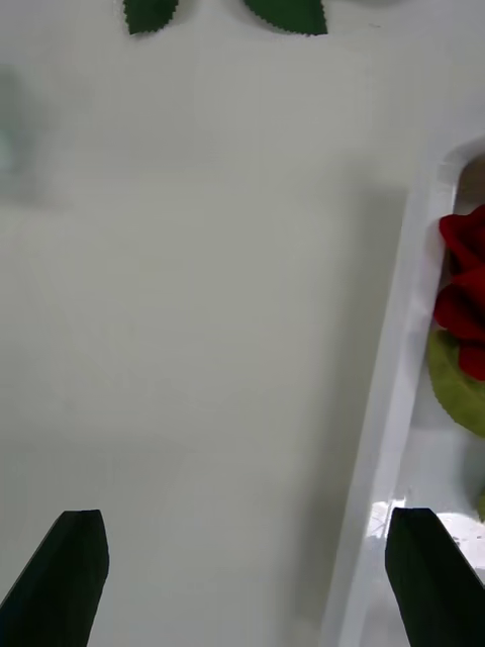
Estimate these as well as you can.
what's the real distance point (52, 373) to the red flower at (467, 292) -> 22.6 centimeters.
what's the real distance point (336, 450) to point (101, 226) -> 19.0 centimeters.
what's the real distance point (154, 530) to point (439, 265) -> 22.8 centimeters.
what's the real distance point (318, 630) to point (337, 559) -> 5.8 centimeters.
